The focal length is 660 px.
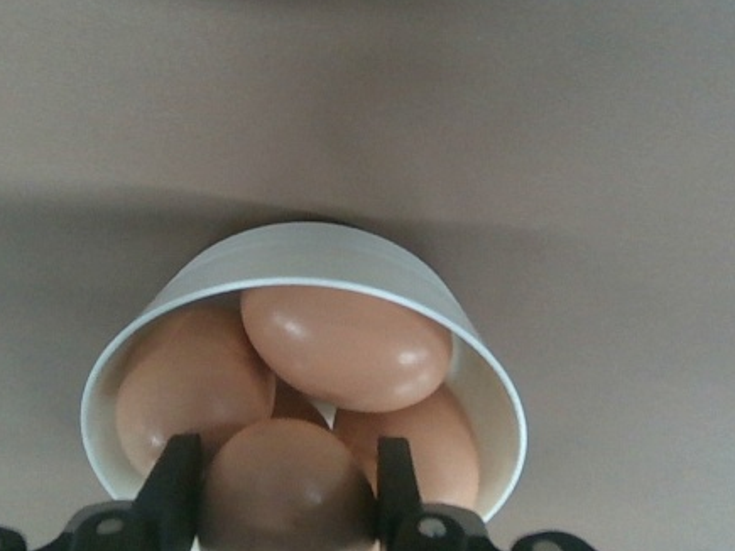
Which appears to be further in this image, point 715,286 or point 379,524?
point 715,286

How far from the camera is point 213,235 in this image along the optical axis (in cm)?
18.8

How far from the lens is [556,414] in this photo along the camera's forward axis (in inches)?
9.23

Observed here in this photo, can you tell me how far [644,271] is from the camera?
0.657 feet

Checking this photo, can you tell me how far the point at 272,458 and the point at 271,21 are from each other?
0.102m

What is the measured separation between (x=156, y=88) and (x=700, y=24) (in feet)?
0.446

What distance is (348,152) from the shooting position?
17.5 cm

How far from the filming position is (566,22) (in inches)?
6.20

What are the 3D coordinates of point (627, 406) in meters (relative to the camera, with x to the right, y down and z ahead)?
(0.090, 0.045, 0.233)

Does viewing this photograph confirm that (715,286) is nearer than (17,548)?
No

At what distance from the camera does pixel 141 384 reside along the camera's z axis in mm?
162

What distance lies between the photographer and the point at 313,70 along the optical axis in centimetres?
16.2

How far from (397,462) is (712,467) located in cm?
16.4

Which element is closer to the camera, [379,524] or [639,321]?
[379,524]

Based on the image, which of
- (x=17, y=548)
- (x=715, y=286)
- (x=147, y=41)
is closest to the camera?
(x=17, y=548)

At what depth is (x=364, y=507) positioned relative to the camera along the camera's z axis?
0.465 feet

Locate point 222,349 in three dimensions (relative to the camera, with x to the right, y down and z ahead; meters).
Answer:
(-0.038, 0.019, 0.170)

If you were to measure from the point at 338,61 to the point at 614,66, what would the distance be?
0.069 meters

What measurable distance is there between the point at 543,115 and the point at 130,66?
10.7cm

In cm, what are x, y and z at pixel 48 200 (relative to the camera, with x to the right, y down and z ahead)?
(-9.1, -2.1, 18.1)

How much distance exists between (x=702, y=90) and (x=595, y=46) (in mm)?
31

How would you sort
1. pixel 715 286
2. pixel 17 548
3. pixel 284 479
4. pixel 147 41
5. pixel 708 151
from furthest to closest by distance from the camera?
pixel 715 286
pixel 708 151
pixel 147 41
pixel 284 479
pixel 17 548

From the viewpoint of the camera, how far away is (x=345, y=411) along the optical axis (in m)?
0.184
